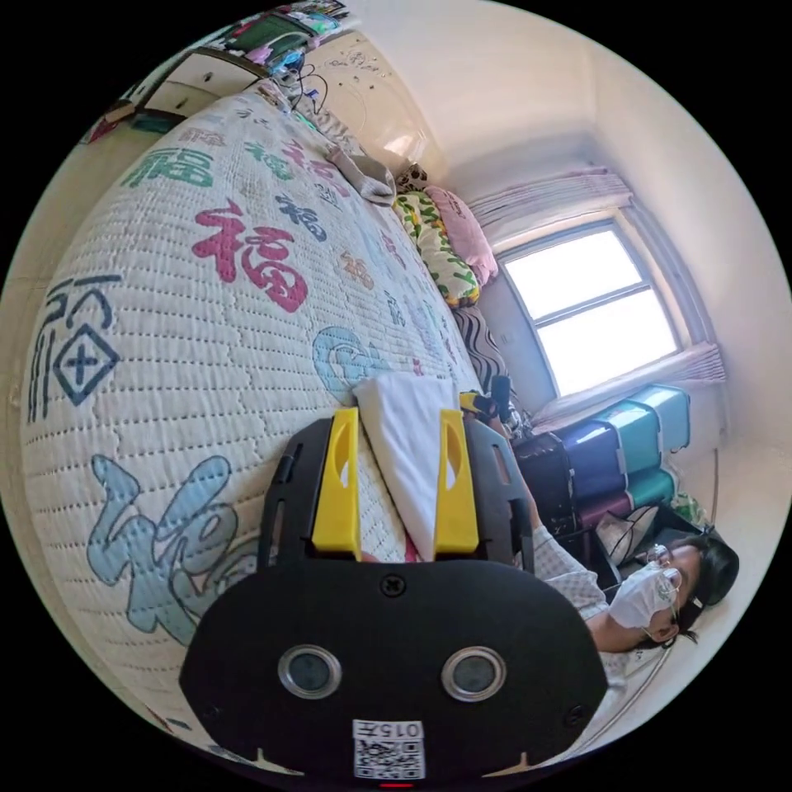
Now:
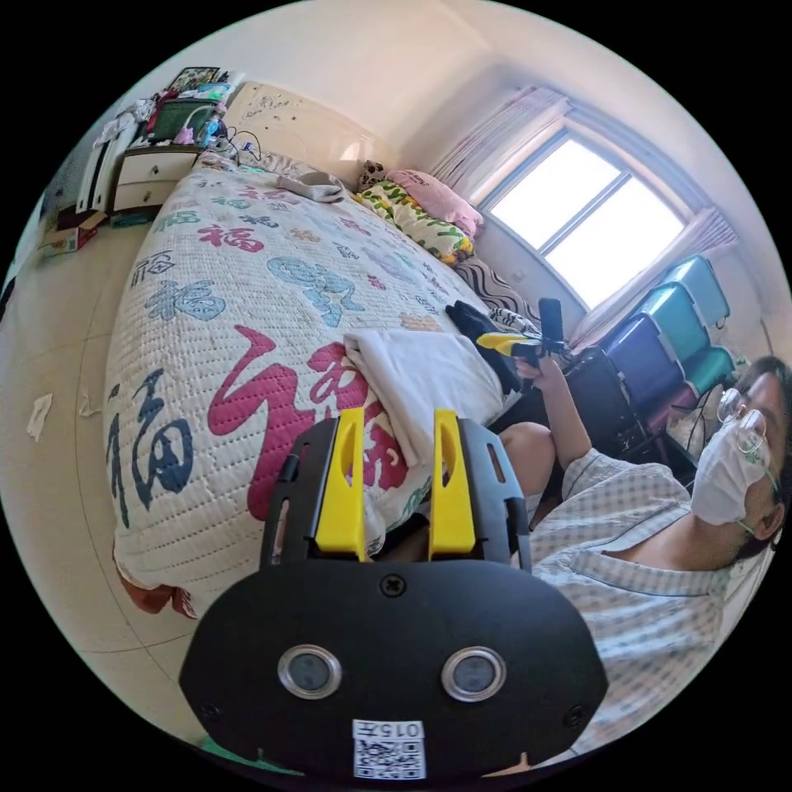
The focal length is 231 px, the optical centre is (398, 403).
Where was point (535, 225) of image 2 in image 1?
[540, 297]
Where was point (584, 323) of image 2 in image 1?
[551, 407]
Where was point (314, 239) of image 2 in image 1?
[366, 282]
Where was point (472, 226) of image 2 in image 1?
[486, 276]
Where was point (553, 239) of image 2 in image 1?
[553, 316]
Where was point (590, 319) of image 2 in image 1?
[557, 405]
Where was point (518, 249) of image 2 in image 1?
[517, 313]
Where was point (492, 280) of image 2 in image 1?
[485, 337]
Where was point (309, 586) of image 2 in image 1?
on the gripper
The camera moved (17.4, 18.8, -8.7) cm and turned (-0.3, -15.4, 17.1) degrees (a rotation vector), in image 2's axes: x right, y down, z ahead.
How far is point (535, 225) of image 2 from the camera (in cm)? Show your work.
Same point in image 1: (540, 297)
Lens distortion: too large to triangulate
Depth by eye: about 152.3 cm
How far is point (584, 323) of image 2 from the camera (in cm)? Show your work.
Same point in image 1: (551, 407)
Lens distortion: too large to triangulate
Depth by eye: about 130.3 cm
